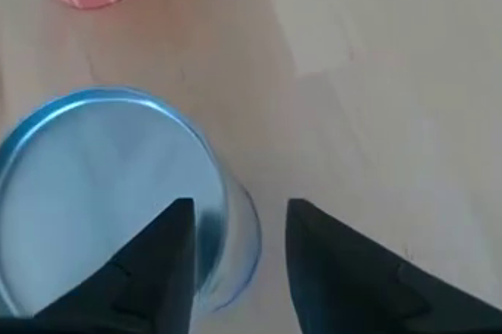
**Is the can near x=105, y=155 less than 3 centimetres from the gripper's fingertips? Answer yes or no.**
No.

